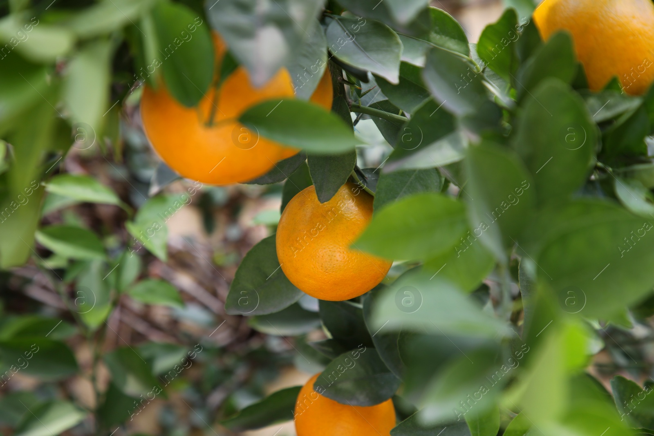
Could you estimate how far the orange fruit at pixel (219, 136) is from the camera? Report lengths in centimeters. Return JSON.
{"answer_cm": 29.5}
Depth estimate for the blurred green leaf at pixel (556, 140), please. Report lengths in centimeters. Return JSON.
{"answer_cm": 24.9}
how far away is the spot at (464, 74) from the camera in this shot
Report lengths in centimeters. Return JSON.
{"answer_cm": 30.0}
